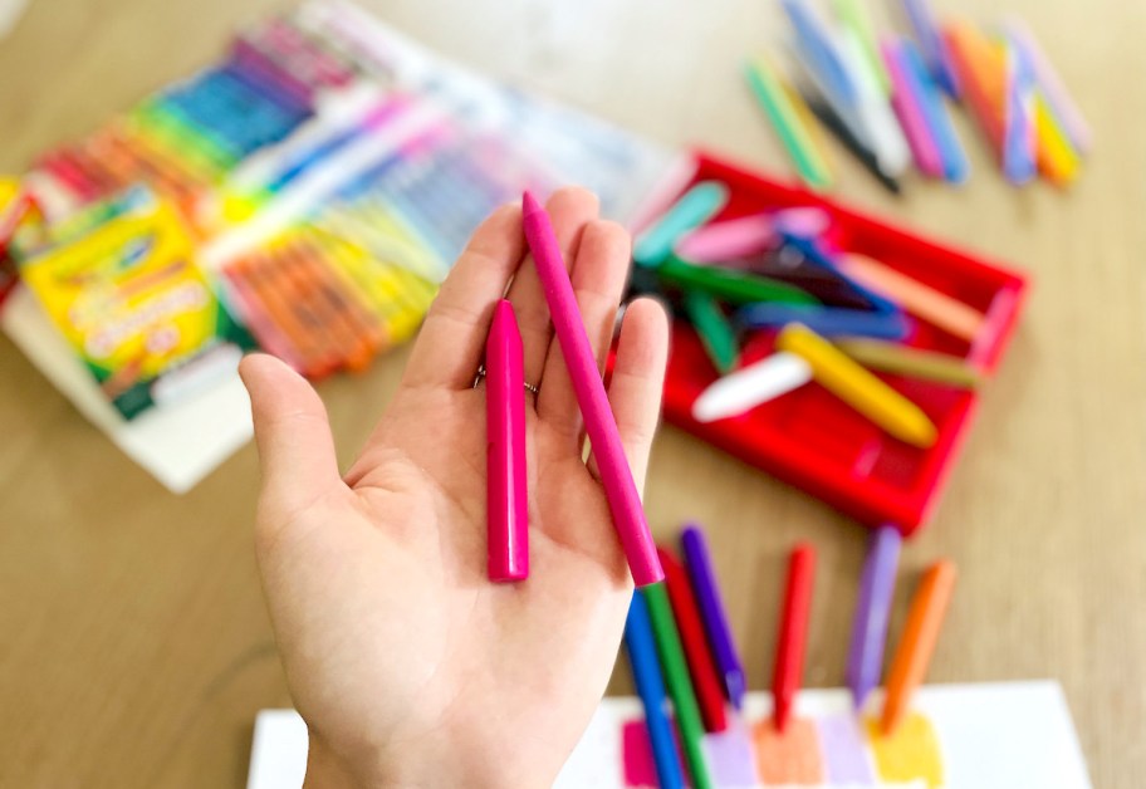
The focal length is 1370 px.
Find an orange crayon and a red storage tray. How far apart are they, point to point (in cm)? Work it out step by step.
Orange crayon: at (917, 642), depth ≈ 56.3 cm
Red storage tray: at (826, 421), depth ≈ 63.9 cm
Gap in the image plane ≈ 9.3 cm
Depth gap = 63.9 - 56.3 = 7.6 cm
Total distance = √(gap in the image plane² + depth gap²) = √(9.3² + 7.6²) = 12.0 cm
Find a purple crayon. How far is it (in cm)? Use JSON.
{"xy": [713, 613], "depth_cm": 56.4}
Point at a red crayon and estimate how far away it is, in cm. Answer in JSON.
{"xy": [792, 633], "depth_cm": 56.4}
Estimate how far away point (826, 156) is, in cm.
76.7
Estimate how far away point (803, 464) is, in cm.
60.3
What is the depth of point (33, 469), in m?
0.612
